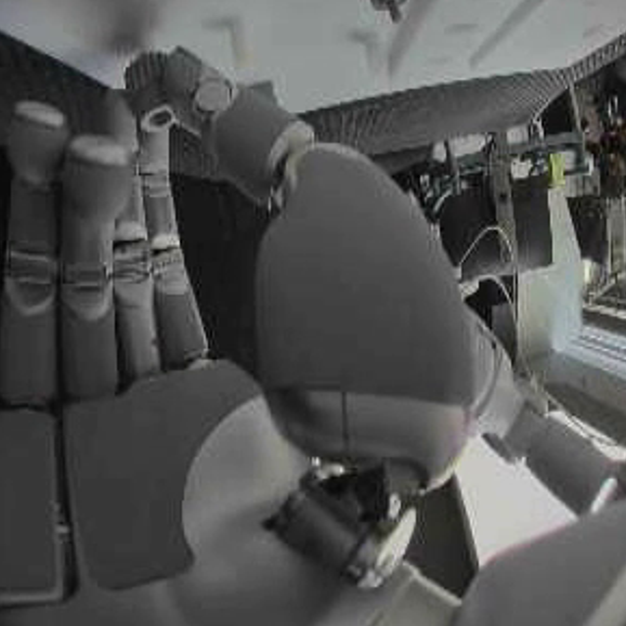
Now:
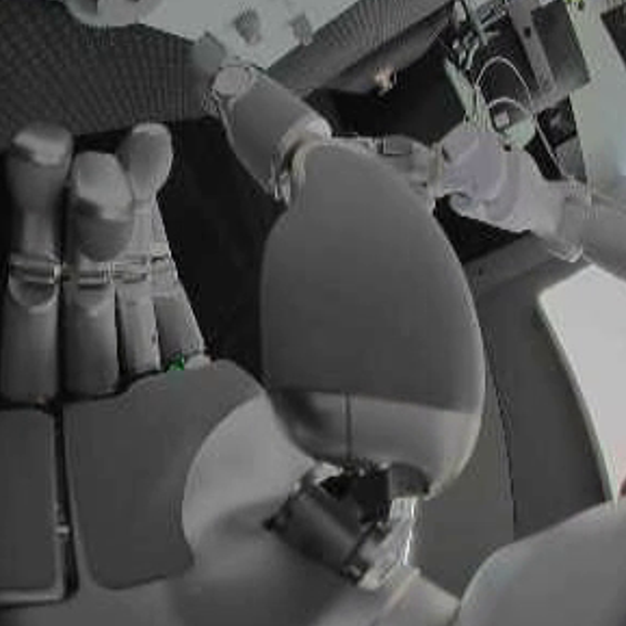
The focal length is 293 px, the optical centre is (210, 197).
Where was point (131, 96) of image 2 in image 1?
out of view
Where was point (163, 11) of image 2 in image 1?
out of view
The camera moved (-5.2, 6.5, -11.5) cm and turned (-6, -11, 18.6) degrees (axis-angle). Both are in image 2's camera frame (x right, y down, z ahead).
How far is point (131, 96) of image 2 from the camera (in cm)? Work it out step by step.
Same point in image 1: out of view, so can't triangulate
Estimated depth ≈ 27.2 cm
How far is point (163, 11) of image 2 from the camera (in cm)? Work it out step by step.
Same point in image 1: out of view, so can't triangulate
Estimated depth ≈ 17.9 cm
